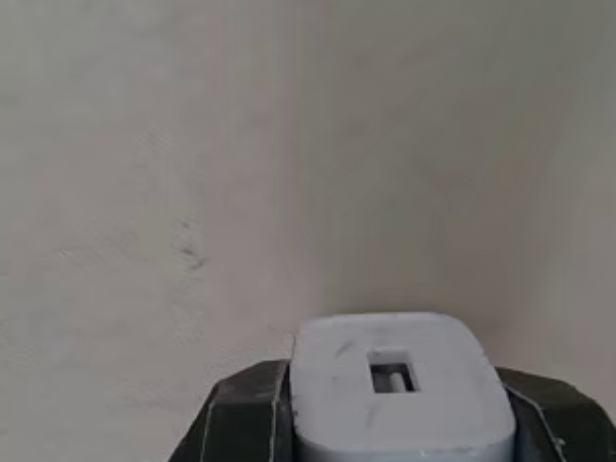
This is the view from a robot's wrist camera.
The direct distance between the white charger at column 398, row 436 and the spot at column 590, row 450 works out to 0.7 in.
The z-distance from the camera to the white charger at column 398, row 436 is 3.0 in.
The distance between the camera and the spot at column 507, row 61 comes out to 3.9 in.
